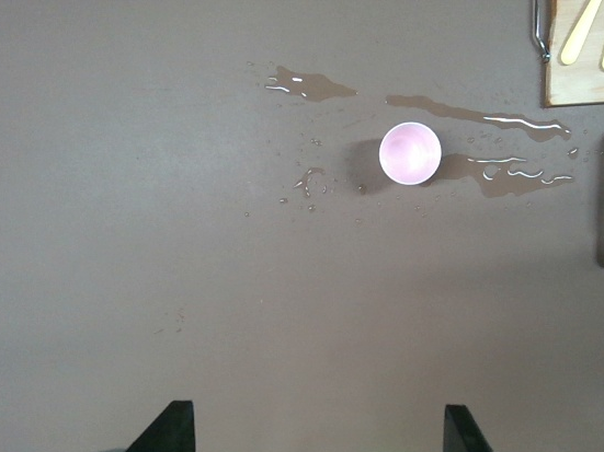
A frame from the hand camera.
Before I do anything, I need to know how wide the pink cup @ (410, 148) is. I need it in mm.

Roughly 81 mm

